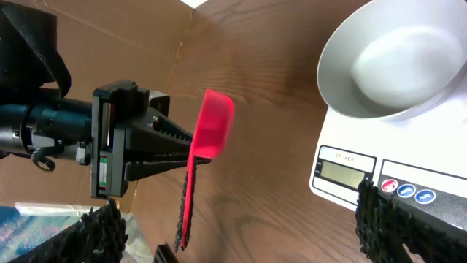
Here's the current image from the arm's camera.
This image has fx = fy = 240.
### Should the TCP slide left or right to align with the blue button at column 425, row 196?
Right

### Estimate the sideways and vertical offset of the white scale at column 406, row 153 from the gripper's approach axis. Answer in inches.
Right by 6.5 in, down by 1.6 in

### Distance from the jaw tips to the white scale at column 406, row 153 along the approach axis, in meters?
0.123 m

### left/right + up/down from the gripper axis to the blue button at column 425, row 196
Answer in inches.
Right by 6.7 in, down by 2.6 in

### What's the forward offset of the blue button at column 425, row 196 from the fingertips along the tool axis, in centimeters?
9.2 cm

